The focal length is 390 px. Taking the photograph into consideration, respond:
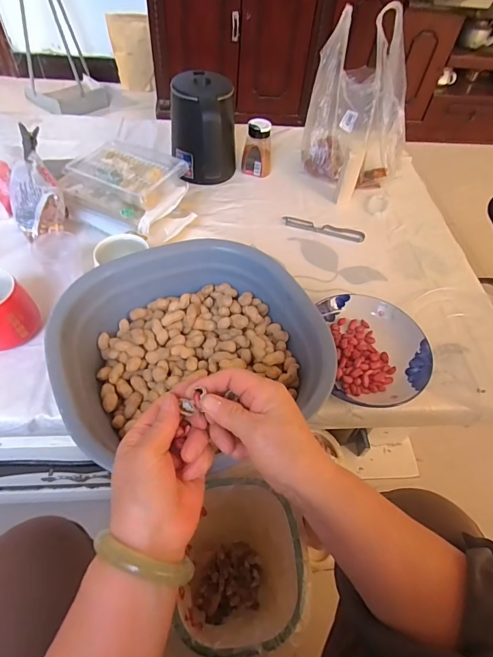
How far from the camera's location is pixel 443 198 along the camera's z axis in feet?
5.723

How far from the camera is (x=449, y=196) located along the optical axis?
1.716m

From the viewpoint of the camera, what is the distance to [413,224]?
2.571ft

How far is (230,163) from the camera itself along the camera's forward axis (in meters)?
0.824

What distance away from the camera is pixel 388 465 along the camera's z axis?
0.875 meters

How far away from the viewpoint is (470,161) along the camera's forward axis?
1.584m

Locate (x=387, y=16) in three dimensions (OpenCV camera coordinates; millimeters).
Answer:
(281, -623, 772)

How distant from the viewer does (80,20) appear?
1.899 meters

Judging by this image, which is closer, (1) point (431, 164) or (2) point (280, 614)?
(2) point (280, 614)

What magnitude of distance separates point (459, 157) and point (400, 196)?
1082mm

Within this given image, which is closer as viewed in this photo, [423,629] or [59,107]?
[423,629]

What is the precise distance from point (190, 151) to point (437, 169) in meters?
1.437

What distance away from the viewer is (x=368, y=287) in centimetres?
65.7

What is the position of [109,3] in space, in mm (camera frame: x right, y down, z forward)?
(-642, -1522, 1834)

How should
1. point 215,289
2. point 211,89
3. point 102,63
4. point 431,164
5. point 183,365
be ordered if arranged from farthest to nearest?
point 102,63
point 431,164
point 211,89
point 215,289
point 183,365

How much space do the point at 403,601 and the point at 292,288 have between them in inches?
13.58

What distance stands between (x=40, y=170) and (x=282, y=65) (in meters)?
1.519

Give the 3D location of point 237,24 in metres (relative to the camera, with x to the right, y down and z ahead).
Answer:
(-0.034, -1.221, 1.561)

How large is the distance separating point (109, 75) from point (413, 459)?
233.2 cm

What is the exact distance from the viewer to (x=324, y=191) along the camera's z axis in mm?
827

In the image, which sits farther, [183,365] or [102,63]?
[102,63]

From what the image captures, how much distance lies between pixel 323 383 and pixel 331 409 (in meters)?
0.098

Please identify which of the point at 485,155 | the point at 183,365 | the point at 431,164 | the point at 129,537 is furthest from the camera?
the point at 431,164
